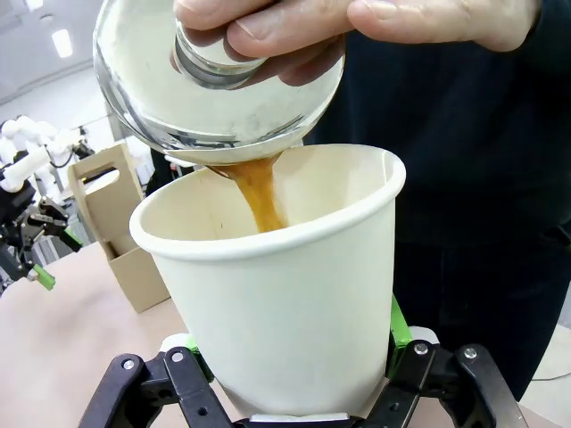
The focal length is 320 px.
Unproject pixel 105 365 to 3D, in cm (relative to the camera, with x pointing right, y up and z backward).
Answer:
(-22.2, -17.7, -33.2)

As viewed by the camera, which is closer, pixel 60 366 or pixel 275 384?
pixel 275 384

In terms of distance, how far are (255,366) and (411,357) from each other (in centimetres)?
4.9

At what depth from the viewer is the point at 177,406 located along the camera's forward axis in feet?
0.88

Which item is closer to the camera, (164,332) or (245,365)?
(245,365)

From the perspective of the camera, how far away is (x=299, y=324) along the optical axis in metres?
0.07

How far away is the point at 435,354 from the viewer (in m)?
0.09

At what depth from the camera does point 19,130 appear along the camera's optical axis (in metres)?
1.47

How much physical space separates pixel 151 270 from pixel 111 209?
126 millimetres

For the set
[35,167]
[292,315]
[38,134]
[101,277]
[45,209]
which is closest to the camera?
[292,315]

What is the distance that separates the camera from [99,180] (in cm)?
45.1

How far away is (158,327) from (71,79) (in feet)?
20.81

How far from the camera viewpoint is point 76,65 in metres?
4.59

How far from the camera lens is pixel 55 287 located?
561mm

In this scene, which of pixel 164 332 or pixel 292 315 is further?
pixel 164 332

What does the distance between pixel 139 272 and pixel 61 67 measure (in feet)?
19.54

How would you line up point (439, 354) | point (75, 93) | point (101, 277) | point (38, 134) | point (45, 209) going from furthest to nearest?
point (75, 93) > point (38, 134) > point (101, 277) > point (45, 209) > point (439, 354)

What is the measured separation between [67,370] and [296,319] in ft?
1.39

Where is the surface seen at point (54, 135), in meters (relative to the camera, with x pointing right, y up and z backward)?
(-1.562, 0.588, -1.762)

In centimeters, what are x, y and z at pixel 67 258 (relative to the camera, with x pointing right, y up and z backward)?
(-55.8, -9.3, -70.0)

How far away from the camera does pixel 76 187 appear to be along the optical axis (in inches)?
15.20

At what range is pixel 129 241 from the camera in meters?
0.50

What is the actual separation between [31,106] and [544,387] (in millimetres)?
7157
